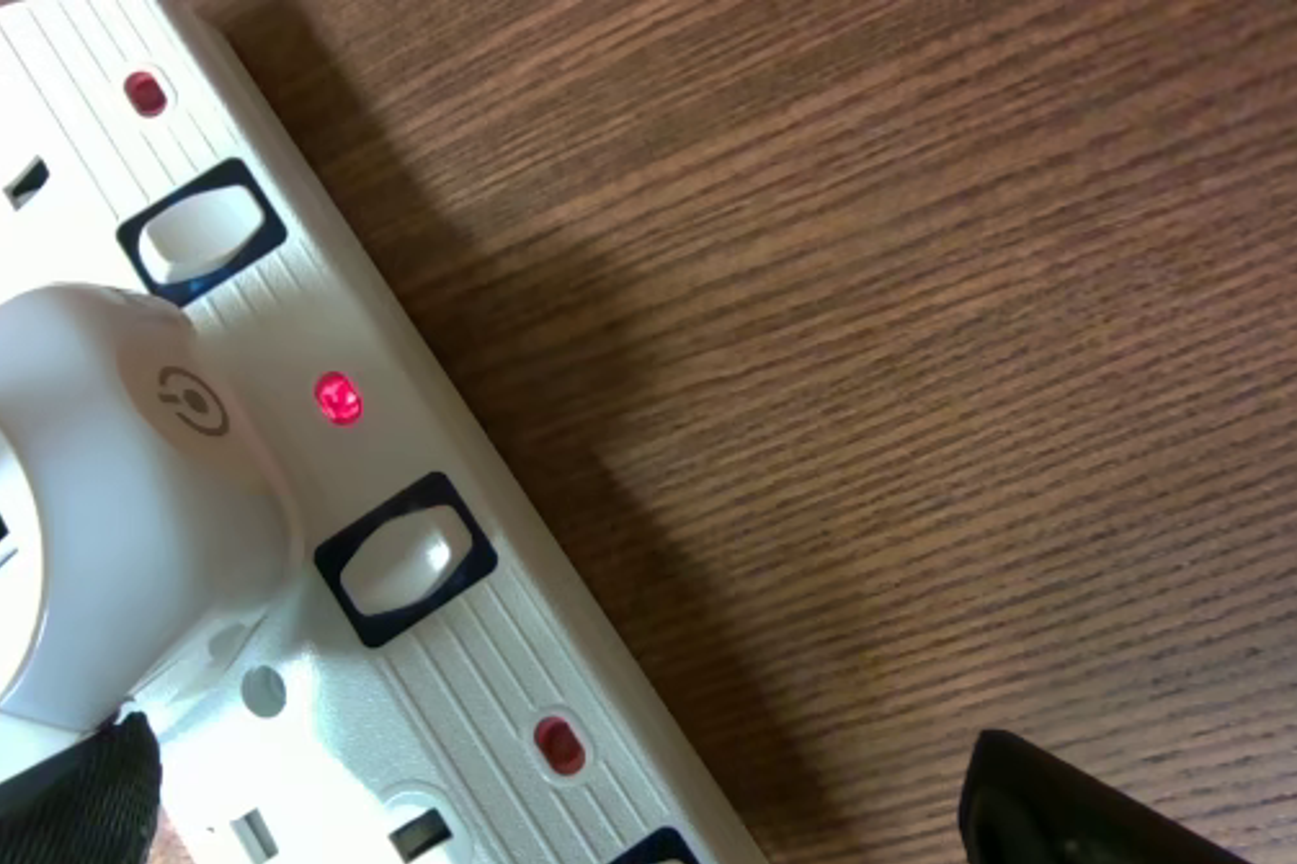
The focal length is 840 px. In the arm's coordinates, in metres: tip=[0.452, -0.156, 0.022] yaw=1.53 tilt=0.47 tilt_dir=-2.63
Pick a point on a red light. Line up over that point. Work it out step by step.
Red light: pixel (339, 395)
Where the gripper would land: (582, 737)
Gap right in the image ~ -0.033 m
Gap up in the image ~ 0.043 m
Image right, in the arm's axes = (cos(yaw), sin(yaw)) = (cos(1.53), sin(1.53)) = (0.041, 0.999)
Image up, in the arm's axes = (-sin(yaw), cos(yaw)) = (-0.999, 0.041)
Move = gap right * image right + gap up * image up = -0.033 * (0.041, 0.999) + 0.043 * (-0.999, 0.041) = (-0.044, -0.031) m
New position = tip + move = (0.452, -0.156) + (-0.044, -0.031) = (0.408, -0.187) m
Length of the move = sqrt((-0.044)**2 + (-0.031)**2) = 0.054 m
Lined up already (within 0.02 m)? 0.054 >= 0.02, so no
